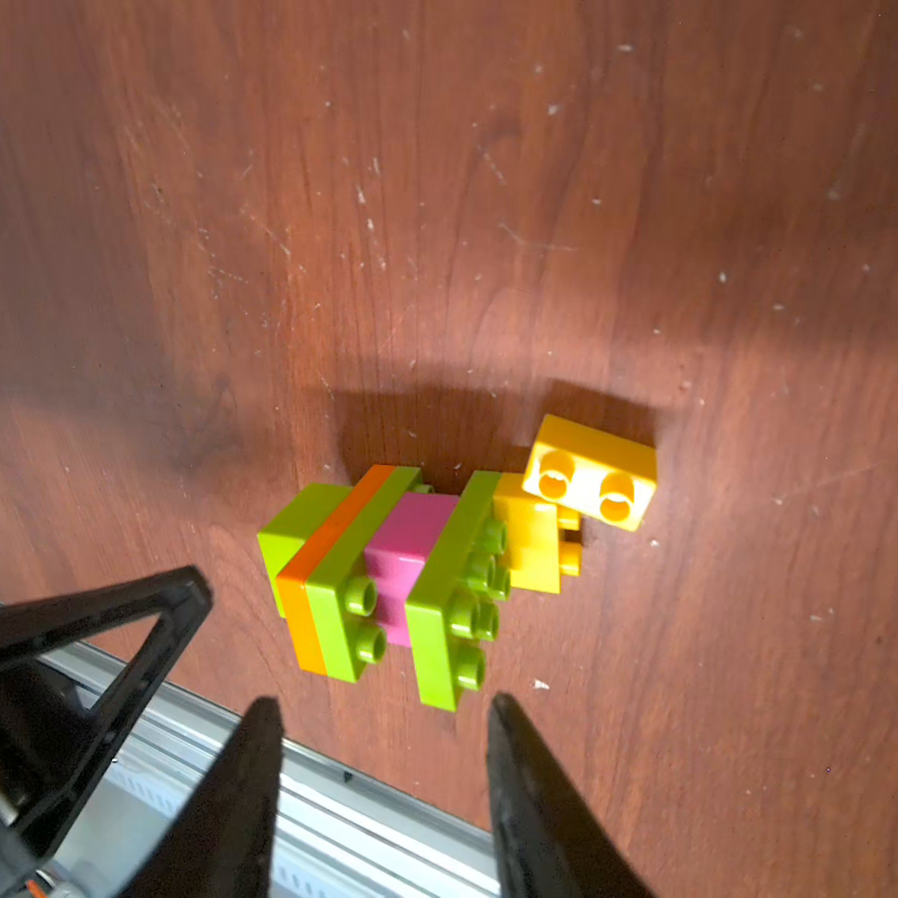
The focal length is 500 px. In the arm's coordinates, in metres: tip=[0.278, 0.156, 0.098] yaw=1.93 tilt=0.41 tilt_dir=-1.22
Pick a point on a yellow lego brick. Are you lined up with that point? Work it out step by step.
Yellow lego brick: at (588, 469)
Where the gripper would land: (455, 583)
Error right in the image ≈ 0.027 m
Error up in the image ≈ 0.023 m
Image right, in the arm's axes = (cos(yaw), sin(yaw)) = (cos(1.93), sin(1.93)) = (-0.352, 0.936)
Image up, in the arm's axes = (-sin(yaw), cos(yaw)) = (-0.936, -0.352)
Move = error right × image right + error up × image up = 0.027 × (-0.352, 0.936) + 0.023 × (-0.936, -0.352) = (-0.031, 0.017) m
New position = tip + move = (0.278, 0.156) + (-0.031, 0.017) = (0.247, 0.173) m
Distance to move = √((-0.031)² + 0.017²) = 0.035 m
Lined up (within 0.02 m)? 0.035 ≥ 0.02, so no
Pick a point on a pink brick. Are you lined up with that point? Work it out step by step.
Pink brick: at (399, 550)
Where the gripper would land: (455, 583)
Error right in the image ≈ -0.018 m
Error up in the image ≈ -0.001 m
Image right, in the arm's axes = (cos(yaw), sin(yaw)) = (cos(1.93), sin(1.93)) = (-0.352, 0.936)
Image up, in the arm's axes = (-sin(yaw), cos(yaw)) = (-0.936, -0.352)
Move = error right × image right + error up × image up = -0.018 × (-0.352, 0.936) + (-0.001) × (-0.936, -0.352) = (0.007, -0.016) m
New position = tip + move = (0.278, 0.156) + (0.007, -0.016) = (0.285, 0.140) m
Distance to move = √(0.007² + (-0.016)²) = 0.017 m
Lined up (within 0.02 m)? 0.017 < 0.02, so yes
